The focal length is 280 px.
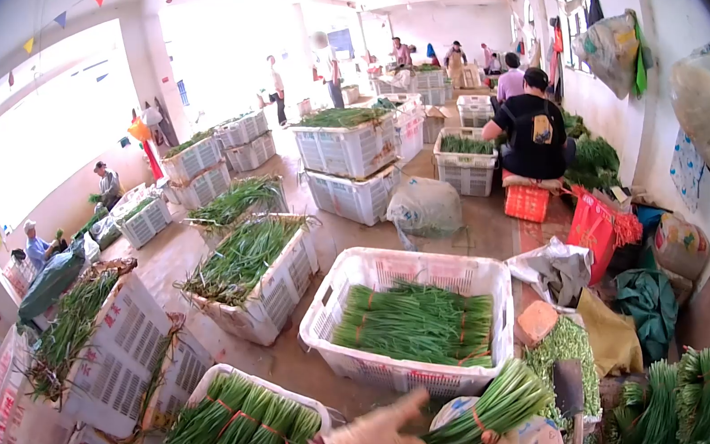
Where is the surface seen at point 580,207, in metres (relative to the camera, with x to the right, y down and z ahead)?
(1.200, -0.095, 1.100)

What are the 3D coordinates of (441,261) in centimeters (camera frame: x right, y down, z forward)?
(34.0, 15.2, 104.1)

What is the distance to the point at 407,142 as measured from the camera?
2.48 m

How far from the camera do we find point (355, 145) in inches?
61.41

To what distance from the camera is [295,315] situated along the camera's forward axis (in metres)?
1.33

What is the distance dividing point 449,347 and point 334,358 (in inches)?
16.00

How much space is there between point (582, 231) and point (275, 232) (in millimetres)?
1646

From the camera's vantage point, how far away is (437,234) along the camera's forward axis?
1.67m

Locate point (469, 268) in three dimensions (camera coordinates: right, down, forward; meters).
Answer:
(0.453, 0.178, 1.015)

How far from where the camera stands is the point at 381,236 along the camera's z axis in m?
1.76

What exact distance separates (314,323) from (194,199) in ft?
8.67

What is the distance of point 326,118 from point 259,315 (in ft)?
4.09

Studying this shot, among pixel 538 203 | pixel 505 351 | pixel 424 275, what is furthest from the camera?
pixel 538 203

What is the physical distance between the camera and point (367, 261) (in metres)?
1.15

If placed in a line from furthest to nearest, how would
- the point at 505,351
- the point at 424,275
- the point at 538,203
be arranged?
the point at 538,203, the point at 424,275, the point at 505,351

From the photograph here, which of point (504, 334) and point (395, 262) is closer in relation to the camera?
point (504, 334)

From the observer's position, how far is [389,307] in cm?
106.3

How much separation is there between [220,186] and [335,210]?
1846mm

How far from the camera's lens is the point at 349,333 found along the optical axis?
1.01 m

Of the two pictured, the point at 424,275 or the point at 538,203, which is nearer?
the point at 424,275

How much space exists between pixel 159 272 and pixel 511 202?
2828 millimetres

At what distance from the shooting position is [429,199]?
63.92 inches
